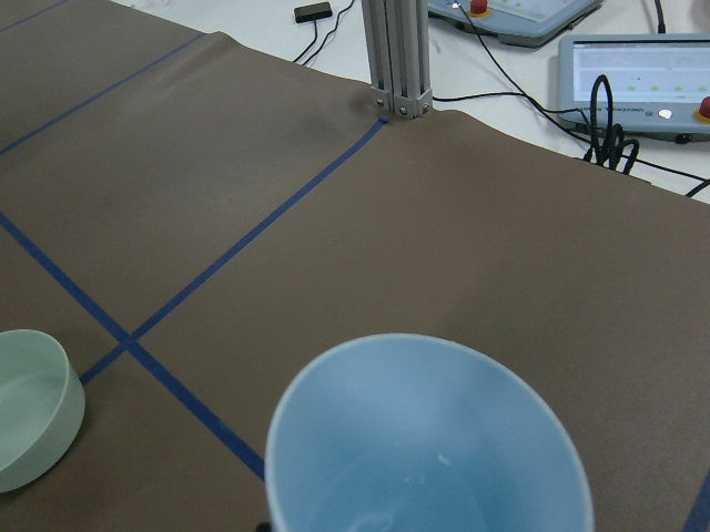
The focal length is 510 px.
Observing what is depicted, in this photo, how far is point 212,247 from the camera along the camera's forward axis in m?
0.49

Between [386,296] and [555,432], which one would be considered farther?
[386,296]

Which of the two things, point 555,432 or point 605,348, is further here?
point 605,348

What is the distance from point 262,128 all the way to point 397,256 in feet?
0.88

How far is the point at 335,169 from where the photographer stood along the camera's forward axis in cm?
53.8

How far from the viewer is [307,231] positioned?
48.4cm

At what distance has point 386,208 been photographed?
0.49 meters

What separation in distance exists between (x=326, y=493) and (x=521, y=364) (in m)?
0.23

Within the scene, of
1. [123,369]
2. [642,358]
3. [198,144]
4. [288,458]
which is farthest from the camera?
[198,144]

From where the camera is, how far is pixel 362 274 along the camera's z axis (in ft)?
1.45

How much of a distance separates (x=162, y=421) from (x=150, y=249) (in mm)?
189

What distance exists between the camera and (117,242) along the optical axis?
51.4 centimetres

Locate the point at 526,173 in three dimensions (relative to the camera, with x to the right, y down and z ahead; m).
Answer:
(0.164, -0.087, 0.492)

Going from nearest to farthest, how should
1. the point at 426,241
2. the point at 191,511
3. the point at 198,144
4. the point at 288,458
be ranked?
1. the point at 288,458
2. the point at 191,511
3. the point at 426,241
4. the point at 198,144

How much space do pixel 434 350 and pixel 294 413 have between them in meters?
0.05

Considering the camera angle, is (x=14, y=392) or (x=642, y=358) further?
(x=14, y=392)

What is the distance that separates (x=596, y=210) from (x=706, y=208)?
0.288ft

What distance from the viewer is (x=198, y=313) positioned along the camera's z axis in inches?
17.28

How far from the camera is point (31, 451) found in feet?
1.09

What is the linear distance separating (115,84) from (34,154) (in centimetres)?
16.1

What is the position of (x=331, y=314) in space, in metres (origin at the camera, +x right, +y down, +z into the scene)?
(-0.020, 0.041, 0.418)

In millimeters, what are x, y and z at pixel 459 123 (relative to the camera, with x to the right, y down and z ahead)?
(113, -153, 555)

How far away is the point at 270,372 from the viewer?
0.39 meters
